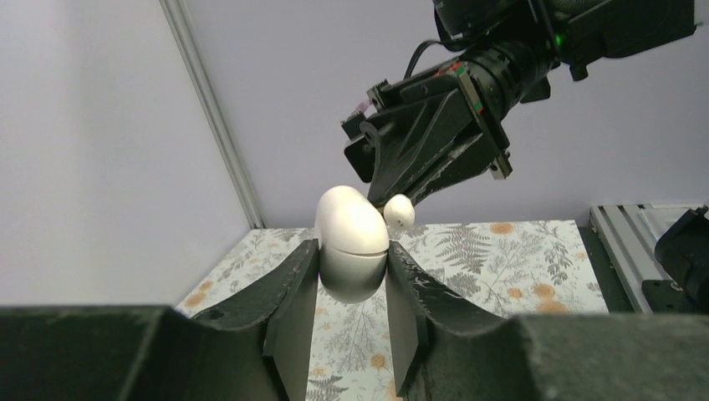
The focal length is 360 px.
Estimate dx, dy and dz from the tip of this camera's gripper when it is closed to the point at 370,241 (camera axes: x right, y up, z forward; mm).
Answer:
(7, 5, -21)

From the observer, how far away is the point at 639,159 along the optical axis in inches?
23.85

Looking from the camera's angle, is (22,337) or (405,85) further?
(405,85)

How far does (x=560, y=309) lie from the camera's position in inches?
18.68

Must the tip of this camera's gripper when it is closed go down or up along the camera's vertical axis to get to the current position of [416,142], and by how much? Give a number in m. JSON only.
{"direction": "up", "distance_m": 0.055}

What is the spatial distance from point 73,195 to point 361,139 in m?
0.475

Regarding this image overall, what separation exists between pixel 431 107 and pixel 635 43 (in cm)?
14.3

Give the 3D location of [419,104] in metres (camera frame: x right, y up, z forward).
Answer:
(0.039, 0.062, 0.222)

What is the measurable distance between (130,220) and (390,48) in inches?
21.28

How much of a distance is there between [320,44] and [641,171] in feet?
2.005

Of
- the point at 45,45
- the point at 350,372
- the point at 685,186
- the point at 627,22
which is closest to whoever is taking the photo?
the point at 627,22

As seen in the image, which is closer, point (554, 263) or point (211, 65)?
point (554, 263)

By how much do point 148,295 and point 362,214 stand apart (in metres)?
0.645

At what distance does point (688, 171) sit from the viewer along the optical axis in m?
0.592

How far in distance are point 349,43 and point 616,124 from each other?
0.476 metres

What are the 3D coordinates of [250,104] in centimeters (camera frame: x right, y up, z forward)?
(-22.7, 21.4, 77.1)

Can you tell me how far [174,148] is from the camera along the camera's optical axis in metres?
0.700

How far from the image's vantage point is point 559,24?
23.7 centimetres

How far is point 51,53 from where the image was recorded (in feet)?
1.664

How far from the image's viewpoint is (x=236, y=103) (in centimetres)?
77.8

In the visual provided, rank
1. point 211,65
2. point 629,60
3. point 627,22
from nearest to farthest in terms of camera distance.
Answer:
point 627,22 → point 629,60 → point 211,65

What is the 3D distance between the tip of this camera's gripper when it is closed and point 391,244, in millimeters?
20

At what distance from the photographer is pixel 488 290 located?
1.755 ft

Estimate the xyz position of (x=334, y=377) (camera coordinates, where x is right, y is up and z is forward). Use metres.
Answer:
(-0.029, -0.222, 0.460)

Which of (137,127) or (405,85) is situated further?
(137,127)

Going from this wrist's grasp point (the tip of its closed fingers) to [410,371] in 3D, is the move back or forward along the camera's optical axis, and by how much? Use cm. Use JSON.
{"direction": "back", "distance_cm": 6.2}

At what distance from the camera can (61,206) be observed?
511 mm
